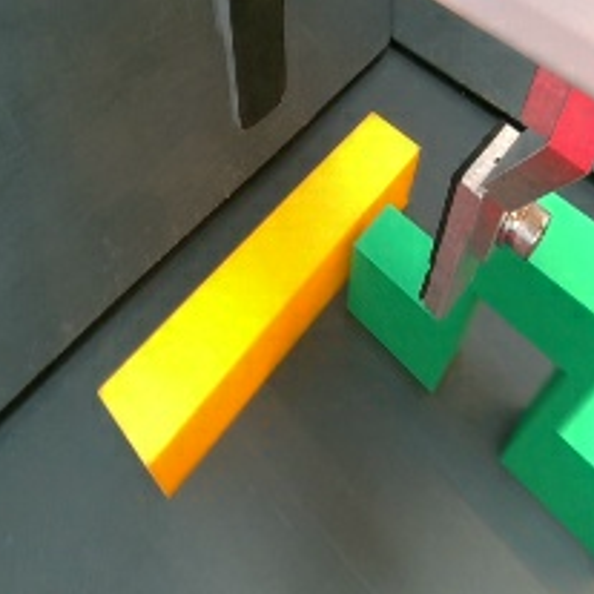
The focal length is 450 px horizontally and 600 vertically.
1. Estimate how far from the lens the point at (170, 268) is. Use cm. Round it.
28cm.
2. What depth does the camera see the point at (583, 374) at, in cm? Round it.
16cm.
3. Which is closer to the camera if you compare the point at (463, 302) and the point at (55, 400)?
The point at (463, 302).
